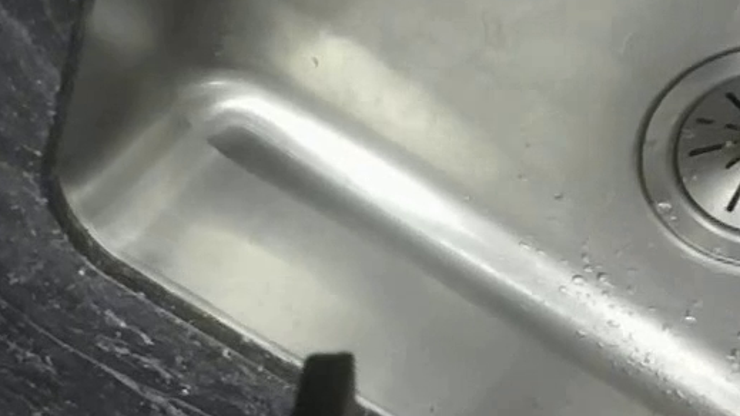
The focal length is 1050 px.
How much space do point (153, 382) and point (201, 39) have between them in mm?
167

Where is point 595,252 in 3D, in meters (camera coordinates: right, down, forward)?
(0.114, 0.023, 0.519)

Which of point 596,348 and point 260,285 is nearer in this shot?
point 260,285

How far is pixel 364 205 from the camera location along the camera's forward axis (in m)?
0.524

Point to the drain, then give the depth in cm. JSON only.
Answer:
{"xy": [735, 163], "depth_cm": 47.3}

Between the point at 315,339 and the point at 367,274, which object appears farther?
the point at 367,274

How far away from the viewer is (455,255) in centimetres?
52.5

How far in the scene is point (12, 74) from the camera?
416mm

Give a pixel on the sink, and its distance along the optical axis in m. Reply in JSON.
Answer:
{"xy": [466, 17], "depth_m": 0.485}

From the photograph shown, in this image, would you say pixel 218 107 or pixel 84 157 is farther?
pixel 218 107

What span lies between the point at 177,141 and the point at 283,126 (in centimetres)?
5.1

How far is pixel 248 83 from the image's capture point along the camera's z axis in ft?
1.729

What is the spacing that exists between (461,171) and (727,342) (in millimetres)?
161

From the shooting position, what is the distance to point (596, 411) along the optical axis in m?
0.497

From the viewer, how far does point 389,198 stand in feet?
1.723

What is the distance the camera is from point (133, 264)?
0.453m

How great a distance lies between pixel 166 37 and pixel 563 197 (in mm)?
205

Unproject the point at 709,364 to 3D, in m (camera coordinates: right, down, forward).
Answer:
(0.174, 0.080, 0.522)

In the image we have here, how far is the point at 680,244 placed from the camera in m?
0.503
